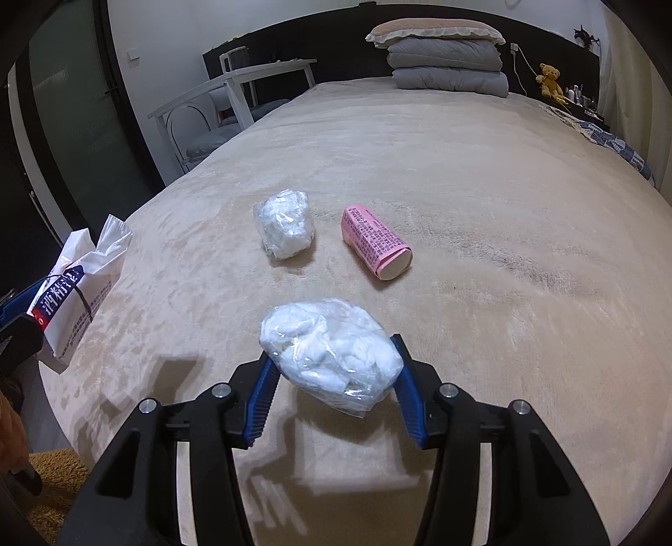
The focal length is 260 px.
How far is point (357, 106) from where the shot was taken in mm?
653

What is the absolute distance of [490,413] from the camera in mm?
65

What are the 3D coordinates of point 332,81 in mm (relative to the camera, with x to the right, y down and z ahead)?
(-1, -1359, 1399)

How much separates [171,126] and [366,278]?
1498 millimetres

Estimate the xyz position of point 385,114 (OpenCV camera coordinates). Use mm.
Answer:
(131, -411, 539)

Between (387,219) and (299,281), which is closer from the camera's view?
(299,281)

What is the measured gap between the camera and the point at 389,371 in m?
0.08

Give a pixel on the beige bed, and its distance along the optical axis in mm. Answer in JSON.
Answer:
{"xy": [483, 177], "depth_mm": 265}

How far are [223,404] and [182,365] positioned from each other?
137 mm

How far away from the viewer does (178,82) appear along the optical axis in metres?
1.21

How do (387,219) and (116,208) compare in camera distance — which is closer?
(387,219)

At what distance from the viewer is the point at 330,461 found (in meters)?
0.12

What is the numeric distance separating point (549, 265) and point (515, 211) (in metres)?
0.08

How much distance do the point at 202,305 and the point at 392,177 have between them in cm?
25.0

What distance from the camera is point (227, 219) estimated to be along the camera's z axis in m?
0.28

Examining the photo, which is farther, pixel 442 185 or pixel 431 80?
pixel 431 80

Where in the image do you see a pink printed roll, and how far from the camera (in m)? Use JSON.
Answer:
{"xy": [376, 242], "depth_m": 0.181}

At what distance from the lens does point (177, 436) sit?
6.1 cm

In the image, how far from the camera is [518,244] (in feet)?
0.61
